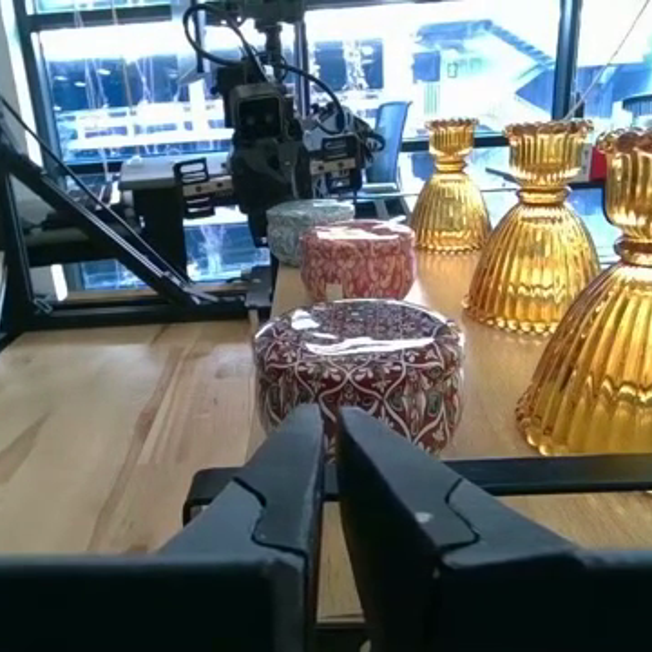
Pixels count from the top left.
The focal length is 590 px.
jaw tip to the purple holder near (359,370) distance: 43mm
